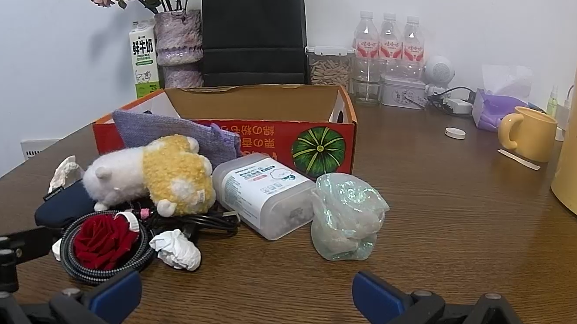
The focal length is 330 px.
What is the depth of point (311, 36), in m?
0.779
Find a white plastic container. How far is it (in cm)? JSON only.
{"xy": [270, 196], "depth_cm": 26.1}
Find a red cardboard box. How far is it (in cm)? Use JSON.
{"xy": [304, 127], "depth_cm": 33.3}
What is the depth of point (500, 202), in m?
0.305
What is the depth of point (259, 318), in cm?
20.4
